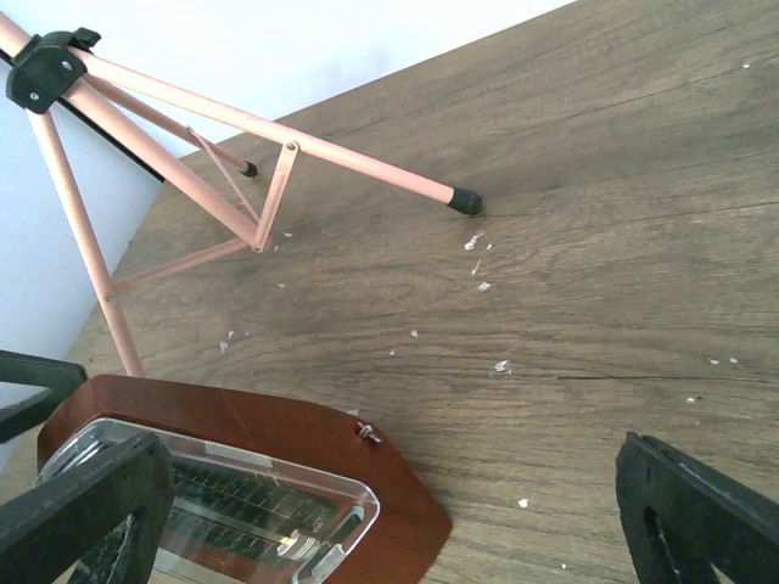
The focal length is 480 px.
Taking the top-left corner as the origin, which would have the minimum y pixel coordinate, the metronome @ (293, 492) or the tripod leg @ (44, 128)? The tripod leg
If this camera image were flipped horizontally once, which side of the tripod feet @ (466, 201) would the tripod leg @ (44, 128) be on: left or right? Right
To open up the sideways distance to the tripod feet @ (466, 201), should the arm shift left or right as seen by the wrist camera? Left
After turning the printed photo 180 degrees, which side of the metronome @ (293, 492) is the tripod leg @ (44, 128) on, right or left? Right
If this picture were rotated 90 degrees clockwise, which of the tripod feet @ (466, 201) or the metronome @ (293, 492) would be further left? The metronome
